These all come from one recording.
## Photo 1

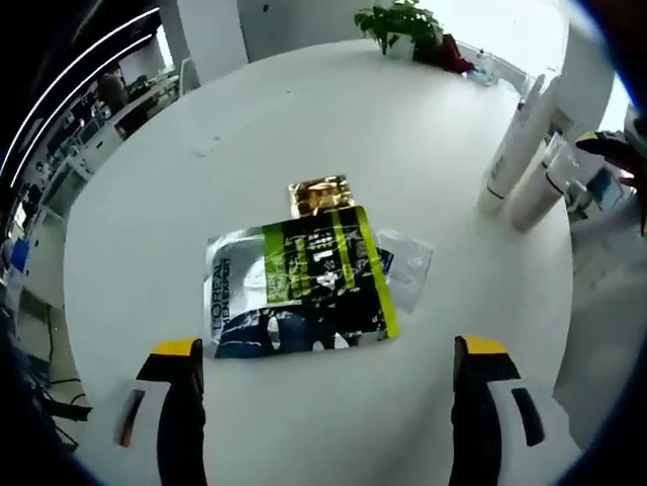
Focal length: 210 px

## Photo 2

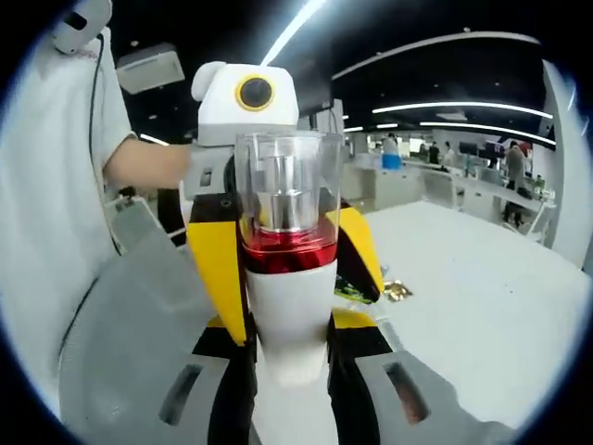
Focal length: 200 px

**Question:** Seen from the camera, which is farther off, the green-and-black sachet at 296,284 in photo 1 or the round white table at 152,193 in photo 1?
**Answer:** The round white table

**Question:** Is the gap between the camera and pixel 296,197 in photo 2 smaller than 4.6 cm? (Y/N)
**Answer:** N

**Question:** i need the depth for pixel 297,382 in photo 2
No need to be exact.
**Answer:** Approximately 9 cm

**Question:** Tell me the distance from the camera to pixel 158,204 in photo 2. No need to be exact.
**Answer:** Approximately 133 cm

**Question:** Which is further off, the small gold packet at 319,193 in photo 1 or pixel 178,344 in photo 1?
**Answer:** The small gold packet at 319,193 in photo 1

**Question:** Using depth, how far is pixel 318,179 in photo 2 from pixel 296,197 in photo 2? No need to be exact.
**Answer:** Approximately 1 cm

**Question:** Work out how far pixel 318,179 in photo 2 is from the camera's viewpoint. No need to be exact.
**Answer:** Approximately 7 cm

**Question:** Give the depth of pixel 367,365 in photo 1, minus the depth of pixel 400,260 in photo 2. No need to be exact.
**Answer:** -35 cm

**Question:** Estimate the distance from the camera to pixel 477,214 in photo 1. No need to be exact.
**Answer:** Approximately 20 cm

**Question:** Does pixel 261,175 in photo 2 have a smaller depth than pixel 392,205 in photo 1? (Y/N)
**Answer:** Y

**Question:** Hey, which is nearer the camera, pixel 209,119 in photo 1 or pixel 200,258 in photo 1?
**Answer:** Pixel 200,258 in photo 1

